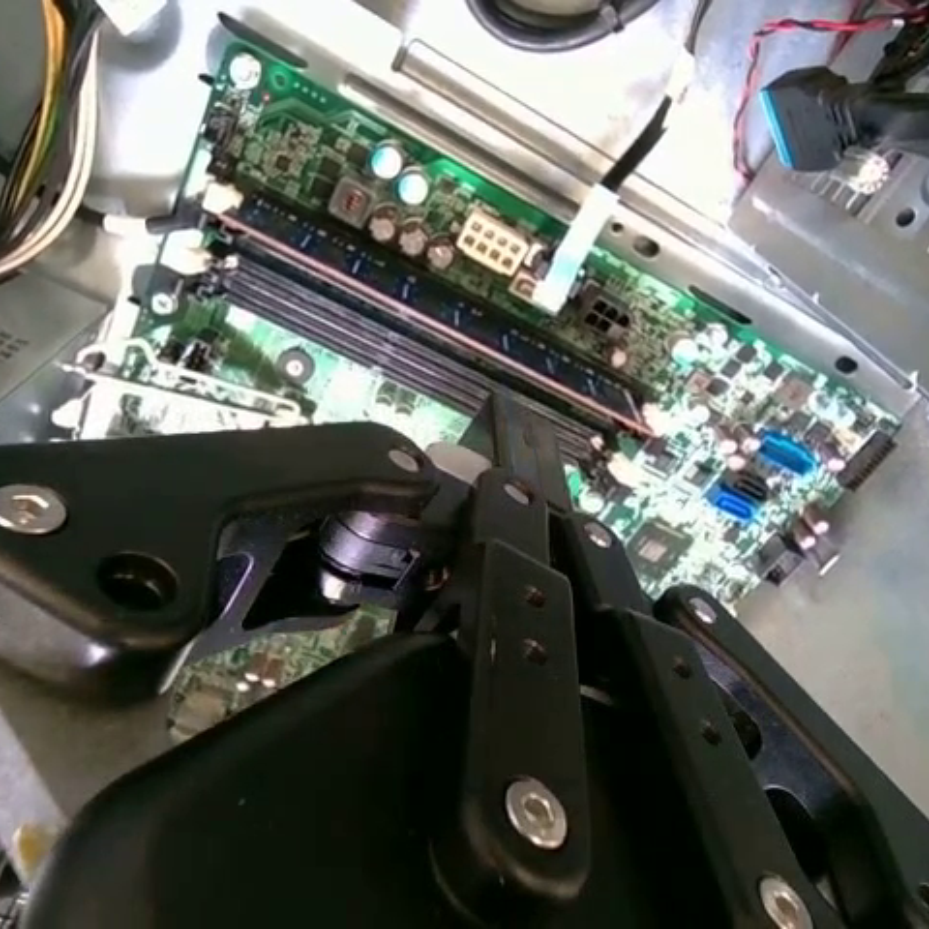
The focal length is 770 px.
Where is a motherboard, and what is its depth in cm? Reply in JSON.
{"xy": [355, 279], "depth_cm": 20.3}
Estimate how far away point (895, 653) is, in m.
0.240
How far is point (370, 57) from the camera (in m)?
0.208
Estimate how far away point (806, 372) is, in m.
0.255
